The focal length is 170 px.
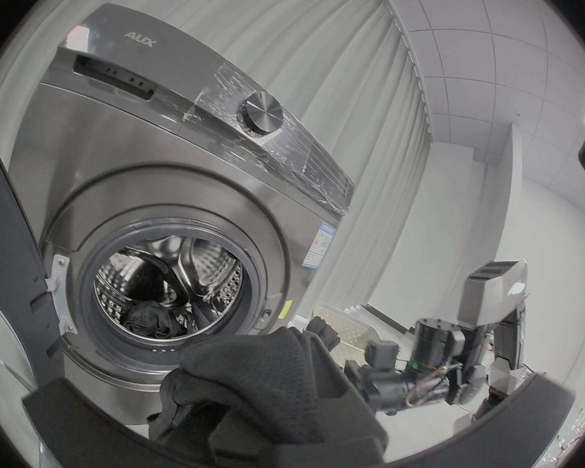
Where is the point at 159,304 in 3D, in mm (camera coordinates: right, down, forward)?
(-373, 193, 387)

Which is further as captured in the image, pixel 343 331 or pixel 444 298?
pixel 444 298

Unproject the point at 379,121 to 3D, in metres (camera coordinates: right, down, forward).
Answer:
(0.634, -0.833, 1.061)

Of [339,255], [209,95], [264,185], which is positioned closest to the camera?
[209,95]

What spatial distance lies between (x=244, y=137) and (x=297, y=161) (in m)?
0.099

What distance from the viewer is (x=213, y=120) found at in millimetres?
176

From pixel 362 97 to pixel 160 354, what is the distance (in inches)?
58.01

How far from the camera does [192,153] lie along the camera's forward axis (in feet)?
0.592

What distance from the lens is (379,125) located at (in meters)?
1.073

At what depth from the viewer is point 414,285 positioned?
1.972 metres

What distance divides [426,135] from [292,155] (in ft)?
9.461

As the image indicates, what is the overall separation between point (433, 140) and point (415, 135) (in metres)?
1.116

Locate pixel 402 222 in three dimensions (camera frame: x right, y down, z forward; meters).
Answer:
(1.484, -0.168, 2.083)

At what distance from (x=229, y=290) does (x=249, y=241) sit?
37.2 centimetres

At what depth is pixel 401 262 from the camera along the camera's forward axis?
214.6 centimetres

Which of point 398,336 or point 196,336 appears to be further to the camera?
point 398,336

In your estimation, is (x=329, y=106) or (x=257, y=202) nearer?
(x=257, y=202)

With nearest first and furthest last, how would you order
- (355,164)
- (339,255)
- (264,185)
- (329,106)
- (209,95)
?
1. (209,95)
2. (264,185)
3. (329,106)
4. (355,164)
5. (339,255)

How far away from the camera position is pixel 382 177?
131.9 cm

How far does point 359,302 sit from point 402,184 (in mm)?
1508

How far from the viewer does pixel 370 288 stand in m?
2.079

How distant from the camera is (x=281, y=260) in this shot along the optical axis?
13.72 inches

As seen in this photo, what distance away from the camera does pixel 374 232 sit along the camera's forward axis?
5.086ft
